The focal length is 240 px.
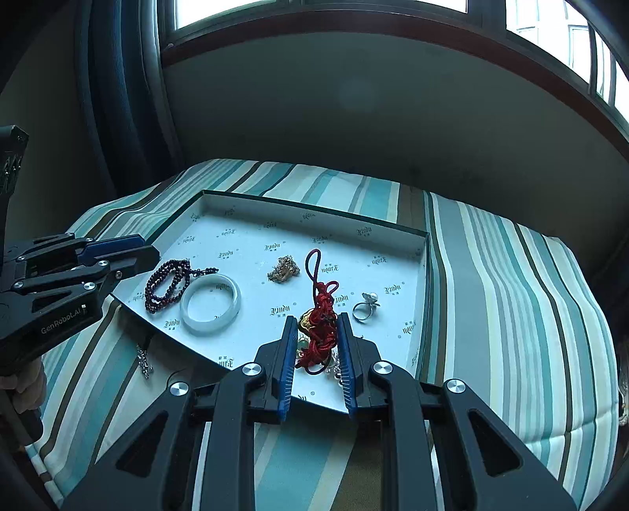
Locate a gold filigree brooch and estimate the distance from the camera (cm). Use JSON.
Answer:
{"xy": [284, 269], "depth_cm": 25.7}

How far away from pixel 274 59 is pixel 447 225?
0.63 meters

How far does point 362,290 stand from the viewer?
25.0 centimetres

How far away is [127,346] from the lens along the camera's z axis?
194 mm

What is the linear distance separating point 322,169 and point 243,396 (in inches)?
18.32

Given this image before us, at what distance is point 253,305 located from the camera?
0.24 metres

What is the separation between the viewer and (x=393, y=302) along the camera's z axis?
23.8 centimetres

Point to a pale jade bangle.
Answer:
(236, 303)

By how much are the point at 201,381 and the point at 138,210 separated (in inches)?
16.94

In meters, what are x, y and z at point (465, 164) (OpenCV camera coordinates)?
(0.419, -0.281, 0.549)

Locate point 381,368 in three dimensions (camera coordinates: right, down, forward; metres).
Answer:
(0.022, 0.037, 0.077)

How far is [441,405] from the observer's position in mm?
63

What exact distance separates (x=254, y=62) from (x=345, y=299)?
2.327ft

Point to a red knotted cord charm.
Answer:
(320, 315)

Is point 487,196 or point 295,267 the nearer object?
point 295,267

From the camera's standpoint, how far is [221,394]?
63 mm

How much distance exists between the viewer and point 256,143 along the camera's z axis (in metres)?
0.71

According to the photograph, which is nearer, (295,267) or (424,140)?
(295,267)

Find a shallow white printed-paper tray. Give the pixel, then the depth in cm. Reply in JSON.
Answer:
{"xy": [413, 240], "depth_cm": 27.2}

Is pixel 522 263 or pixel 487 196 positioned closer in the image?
pixel 522 263

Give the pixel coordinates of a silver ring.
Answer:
[364, 309]

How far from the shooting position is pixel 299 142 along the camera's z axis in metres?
0.67
